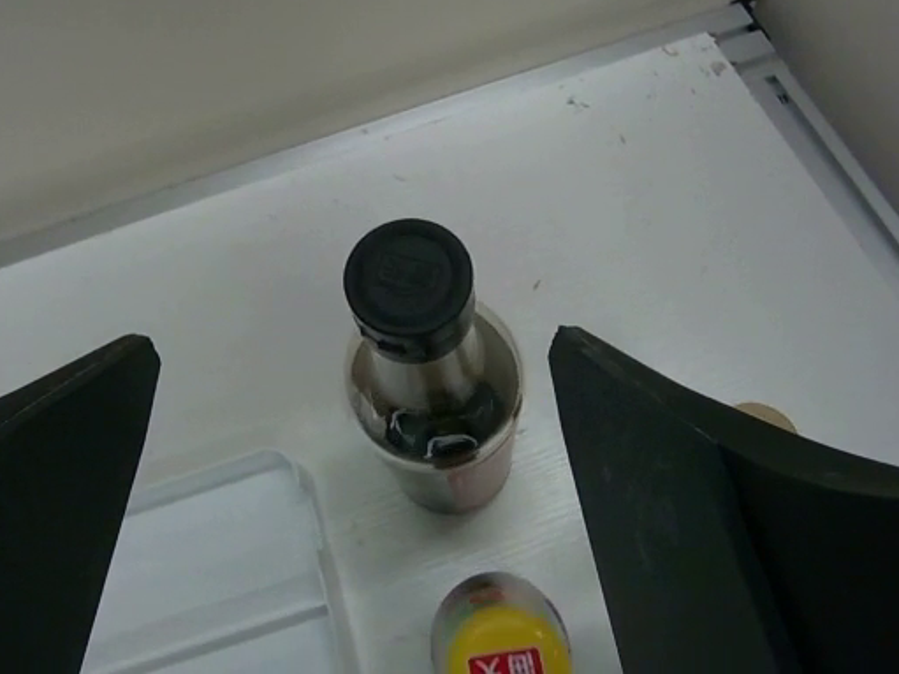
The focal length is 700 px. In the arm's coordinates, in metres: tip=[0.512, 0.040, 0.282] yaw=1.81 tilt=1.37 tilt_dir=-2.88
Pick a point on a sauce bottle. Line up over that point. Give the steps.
Sauce bottle: pixel (433, 437)
Going straight down, the gripper lands at: (397, 436)
Gap right in the image: about 0.011 m
Gap up in the image: about -0.001 m
Image right, in the arm's axes = (cos(yaw), sin(yaw)) = (cos(1.81), sin(1.81)) = (-0.237, 0.972)
Image up, in the arm's axes = (-sin(yaw), cos(yaw)) = (-0.972, -0.237)
Move = gap right * image right + gap up * image up = 0.011 * (-0.237, 0.972) + (-0.001) * (-0.972, -0.237) = (-0.002, 0.011) m
Goal = tip + move = (0.512, 0.040) + (-0.002, 0.011) = (0.510, 0.051) m
Length of the move = sqrt((-0.002)^2 + 0.011^2) = 0.011 m
Already lined up (within 0.02 m)? 0.011 < 0.02, so yes
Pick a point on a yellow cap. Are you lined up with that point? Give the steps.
Yellow cap: pixel (505, 643)
Going straight down, the gripper lands at: (397, 436)
Gap right in the image: about 0.027 m
Gap up in the image: about -0.057 m
Image right, in the arm's axes = (cos(yaw), sin(yaw)) = (cos(1.81), sin(1.81)) = (-0.237, 0.972)
Image up, in the arm's axes = (-sin(yaw), cos(yaw)) = (-0.972, -0.237)
Move = gap right * image right + gap up * image up = 0.027 * (-0.237, 0.972) + (-0.057) * (-0.972, -0.237) = (0.049, 0.040) m
Goal = tip + move = (0.512, 0.040) + (0.049, 0.040) = (0.561, 0.080) m
Length of the move = sqrt(0.049^2 + 0.040^2) = 0.063 m
Lined up (within 0.02 m)? 0.063 >= 0.02, so no
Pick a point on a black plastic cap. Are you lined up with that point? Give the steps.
Black plastic cap: pixel (409, 284)
Going straight down, the gripper lands at: (397, 436)
Gap right in the image: about 0.012 m
Gap up in the image: about 0.017 m
Image right, in the arm's axes = (cos(yaw), sin(yaw)) = (cos(1.81), sin(1.81)) = (-0.237, 0.972)
Image up, in the arm's axes = (-sin(yaw), cos(yaw)) = (-0.972, -0.237)
Move = gap right * image right + gap up * image up = 0.012 * (-0.237, 0.972) + 0.017 * (-0.972, -0.237) = (-0.019, 0.008) m
Goal = tip + move = (0.512, 0.040) + (-0.019, 0.008) = (0.493, 0.048) m
Length of the move = sqrt((-0.019)^2 + 0.008^2) = 0.021 m
Lined up (within 0.02 m)? 0.021 >= 0.02, so no
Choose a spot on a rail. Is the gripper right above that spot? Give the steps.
Rail: pixel (820, 127)
Going straight down, the gripper lands at: (397, 436)
Gap right in the image: about 0.269 m
Gap up in the image: about 0.239 m
Image right, in the arm's axes = (cos(yaw), sin(yaw)) = (cos(1.81), sin(1.81)) = (-0.237, 0.972)
Image up, in the arm's axes = (-sin(yaw), cos(yaw)) = (-0.972, -0.237)
Move = gap right * image right + gap up * image up = 0.269 * (-0.237, 0.972) + 0.239 * (-0.972, -0.237) = (-0.296, 0.205) m
Goal = tip + move = (0.512, 0.040) + (-0.296, 0.205) = (0.216, 0.245) m
Length of the move = sqrt((-0.296)^2 + 0.205^2) = 0.360 m
Lined up (within 0.02 m)? 0.360 >= 0.02, so no
